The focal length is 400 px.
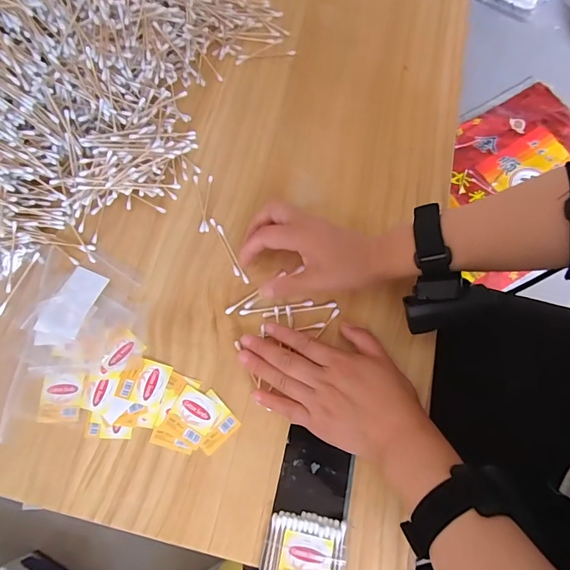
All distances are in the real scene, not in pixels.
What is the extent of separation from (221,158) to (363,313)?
0.237m

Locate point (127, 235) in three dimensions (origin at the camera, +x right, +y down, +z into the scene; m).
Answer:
(-0.167, -0.053, 0.428)

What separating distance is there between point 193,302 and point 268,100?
27.0cm

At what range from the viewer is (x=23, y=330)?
0.385m

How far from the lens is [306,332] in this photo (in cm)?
38.4

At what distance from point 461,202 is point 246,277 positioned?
2.736ft

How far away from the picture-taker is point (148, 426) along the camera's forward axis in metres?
0.360

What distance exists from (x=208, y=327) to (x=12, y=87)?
293mm

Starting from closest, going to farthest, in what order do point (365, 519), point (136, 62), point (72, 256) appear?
point (365, 519), point (72, 256), point (136, 62)

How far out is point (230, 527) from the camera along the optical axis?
0.329m

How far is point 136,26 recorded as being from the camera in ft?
1.492

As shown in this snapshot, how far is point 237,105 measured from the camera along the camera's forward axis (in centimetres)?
48.7

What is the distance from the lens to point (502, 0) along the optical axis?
1.241 metres

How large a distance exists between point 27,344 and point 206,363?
6.66 inches

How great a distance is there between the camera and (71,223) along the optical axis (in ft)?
1.422

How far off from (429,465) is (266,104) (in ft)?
1.386

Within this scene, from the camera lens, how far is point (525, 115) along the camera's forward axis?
1121mm

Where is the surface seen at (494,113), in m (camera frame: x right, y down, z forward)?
(0.581, -0.475, 1.121)

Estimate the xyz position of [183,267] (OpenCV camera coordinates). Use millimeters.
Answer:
(-103, -18, 412)

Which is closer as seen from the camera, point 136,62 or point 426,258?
point 426,258

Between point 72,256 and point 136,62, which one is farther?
point 136,62

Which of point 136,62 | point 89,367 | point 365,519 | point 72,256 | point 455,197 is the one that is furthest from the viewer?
point 455,197

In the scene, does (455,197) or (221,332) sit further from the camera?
(455,197)
